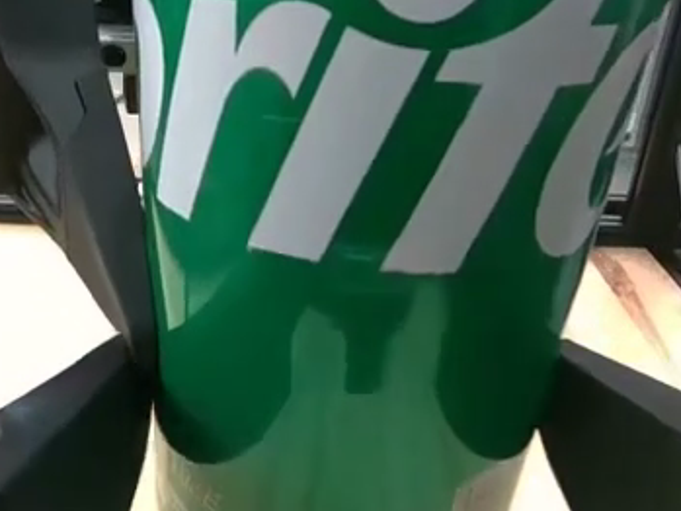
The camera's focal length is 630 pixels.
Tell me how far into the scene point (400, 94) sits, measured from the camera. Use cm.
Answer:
Point (400, 94) sits about 6.4 cm away.
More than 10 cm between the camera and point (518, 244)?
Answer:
no
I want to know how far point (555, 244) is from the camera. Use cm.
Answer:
It's roughly 7.7 cm from the lens.
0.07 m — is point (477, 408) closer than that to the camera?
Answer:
no
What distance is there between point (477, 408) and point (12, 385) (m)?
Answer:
They're about 0.349 m apart.
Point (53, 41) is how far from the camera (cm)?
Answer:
Maybe 11.0 cm.
